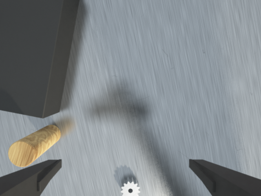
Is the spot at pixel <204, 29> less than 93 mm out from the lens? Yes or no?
No
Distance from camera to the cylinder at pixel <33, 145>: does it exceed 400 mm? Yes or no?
No
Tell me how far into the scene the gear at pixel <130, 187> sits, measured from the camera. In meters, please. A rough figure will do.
About 0.22 m
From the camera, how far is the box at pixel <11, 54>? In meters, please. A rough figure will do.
About 0.16 m
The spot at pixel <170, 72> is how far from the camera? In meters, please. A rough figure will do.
About 0.23 m
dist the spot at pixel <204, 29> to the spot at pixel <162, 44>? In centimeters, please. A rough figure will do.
About 6 cm
